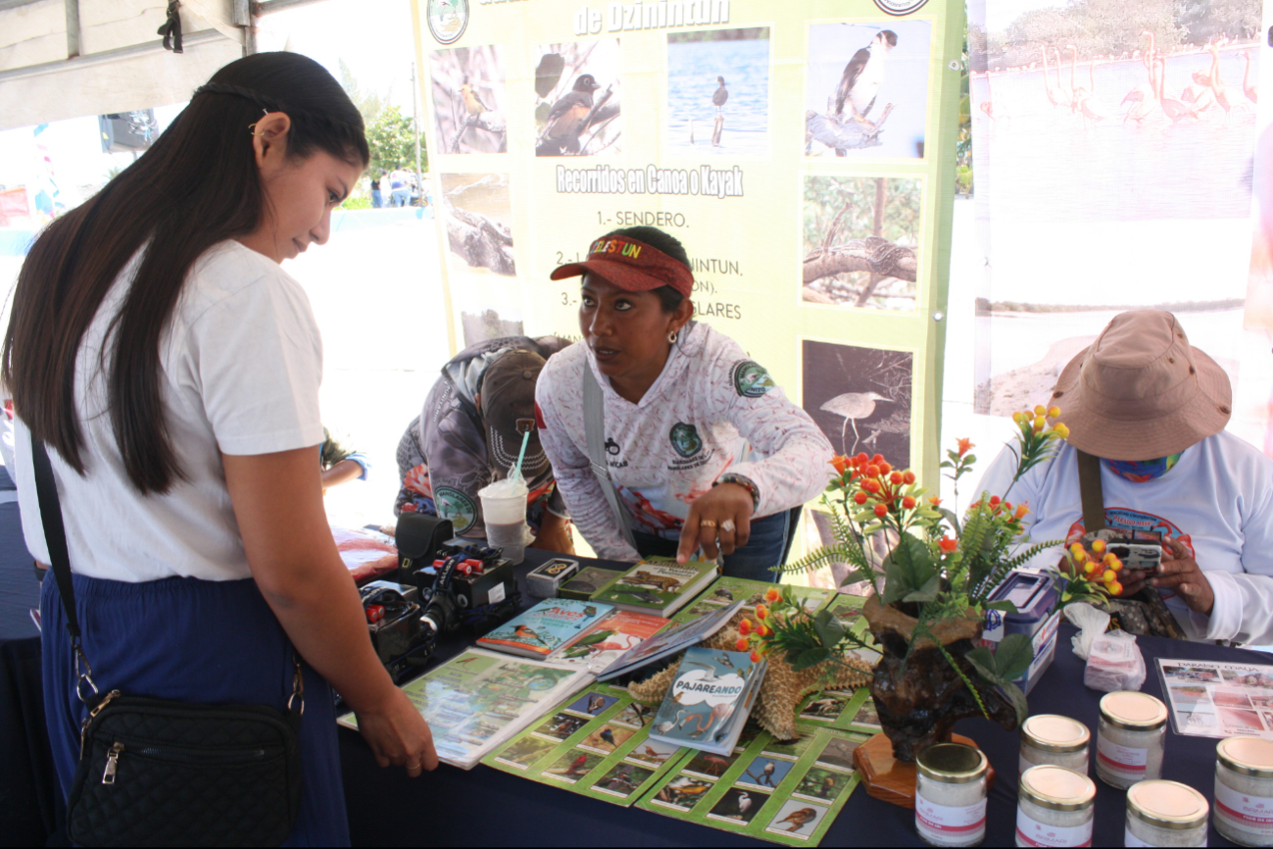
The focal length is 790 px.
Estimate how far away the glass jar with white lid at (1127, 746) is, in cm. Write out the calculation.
Edges: (1126, 691), (1126, 789)
Actual span: about 12.6 cm
Span in the image = 789 - 691 = 98 px
Depth = focal length * actual span / span in the image = 790 * 12.6 / 98 = 101.6 cm
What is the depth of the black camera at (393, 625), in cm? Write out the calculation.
Edges: (373, 583), (421, 668)
Actual span: about 17.5 cm
Span in the image = sqrt((421 - 373)^2 + (668 - 583)^2) = 98 px
Depth = focal length * actual span / span in the image = 790 * 17.5 / 98 = 141.1 cm
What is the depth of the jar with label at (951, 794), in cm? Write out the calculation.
Edges: (951, 742), (951, 846)
Actual span: about 12.3 cm
Span in the image = 846 - 742 = 104 px
Depth = focal length * actual span / span in the image = 790 * 12.3 / 104 = 93.4 cm
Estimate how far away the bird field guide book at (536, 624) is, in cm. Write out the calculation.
Edges: (476, 644), (613, 608)
Actual span: about 28.2 cm
Span in the image = sqrt((613 - 476)^2 + (644 - 608)^2) = 142 px
Depth = focal length * actual span / span in the image = 790 * 28.2 / 142 = 156.9 cm
